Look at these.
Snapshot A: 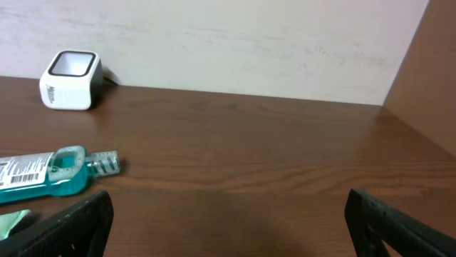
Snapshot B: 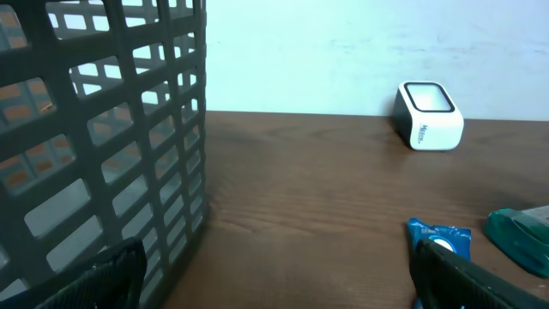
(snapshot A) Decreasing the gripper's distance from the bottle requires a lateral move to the left.
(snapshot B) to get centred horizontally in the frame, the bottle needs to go left.
